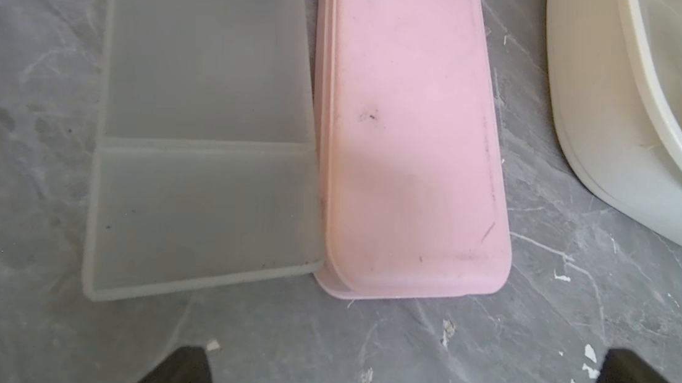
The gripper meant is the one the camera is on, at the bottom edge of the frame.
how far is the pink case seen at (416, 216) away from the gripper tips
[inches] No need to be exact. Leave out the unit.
3
